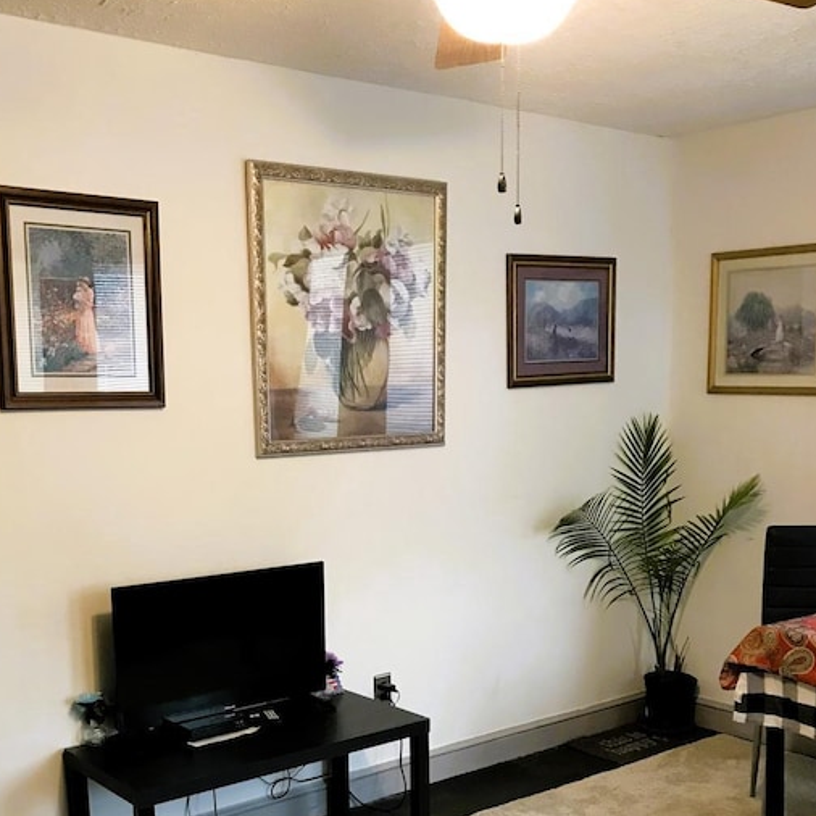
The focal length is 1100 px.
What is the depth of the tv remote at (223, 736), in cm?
342.3
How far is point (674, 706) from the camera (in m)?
4.91
